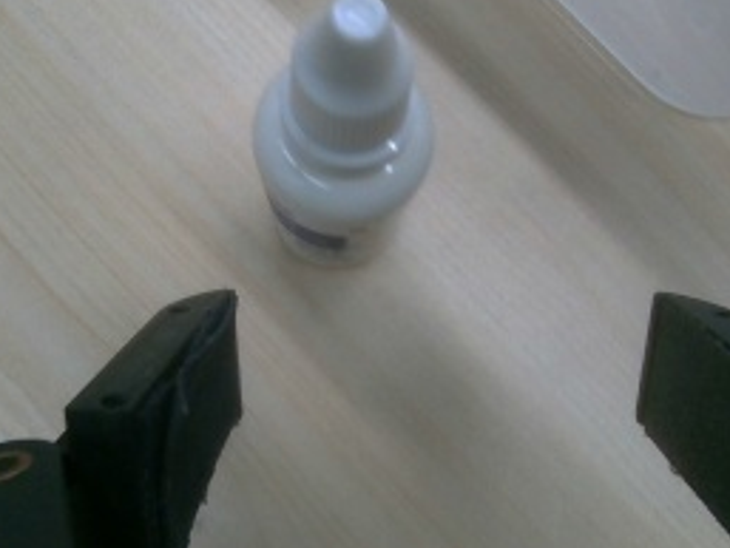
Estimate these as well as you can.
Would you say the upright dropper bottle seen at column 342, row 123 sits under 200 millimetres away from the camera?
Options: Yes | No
Yes
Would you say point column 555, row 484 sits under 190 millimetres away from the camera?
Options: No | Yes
Yes
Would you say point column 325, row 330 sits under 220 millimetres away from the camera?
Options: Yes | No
Yes
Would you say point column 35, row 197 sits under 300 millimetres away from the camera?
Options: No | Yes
Yes
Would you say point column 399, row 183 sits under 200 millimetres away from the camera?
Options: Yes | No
Yes
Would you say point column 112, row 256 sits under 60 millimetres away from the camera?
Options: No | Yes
No
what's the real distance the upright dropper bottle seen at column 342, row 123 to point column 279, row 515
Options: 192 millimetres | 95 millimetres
95 millimetres
